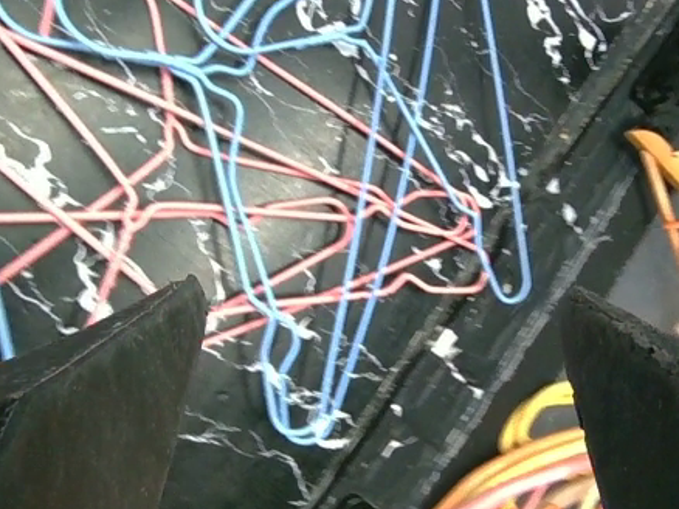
Question: Can you tell me which is farther away, the point at (90, 492) or the point at (264, 200)?
Answer: The point at (264, 200)

Question: What distance separates the point at (120, 22) from the camera?
Answer: Approx. 33.5 centimeters

Question: checking depth order, the point at (653, 284) or the point at (313, 304) nearer the camera?
Answer: The point at (313, 304)

